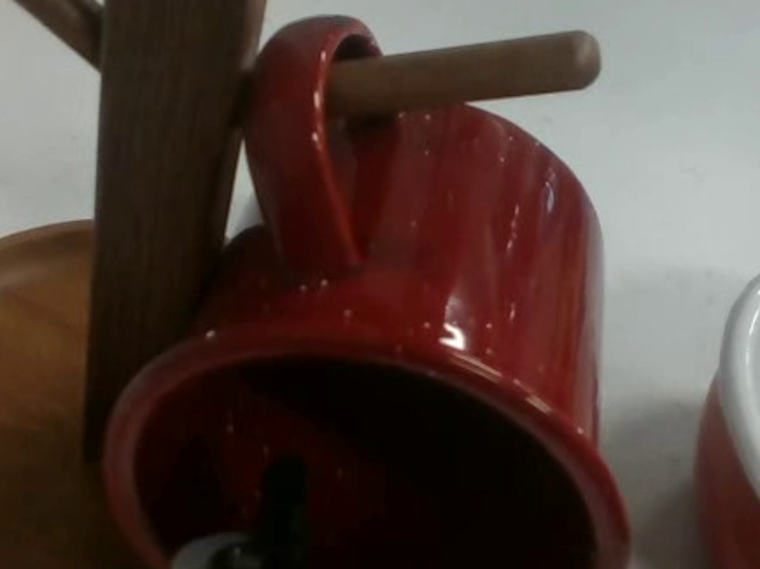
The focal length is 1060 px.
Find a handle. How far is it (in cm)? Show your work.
Position in the image: (300, 198)
Edges: (296, 271), (317, 18)
Apparent size = √((317 − 296)² + (271 − 18)²) = 254 px
True size ≈ 4.7 cm
Distance from the camera = focal length × true size ÷ apparent size = 1060 × 4.7 ÷ 254 = 19.6 cm
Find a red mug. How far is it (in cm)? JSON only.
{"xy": [398, 333], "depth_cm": 18.5}
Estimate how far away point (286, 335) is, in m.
0.19
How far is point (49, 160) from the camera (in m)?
0.38
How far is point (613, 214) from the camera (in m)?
0.43
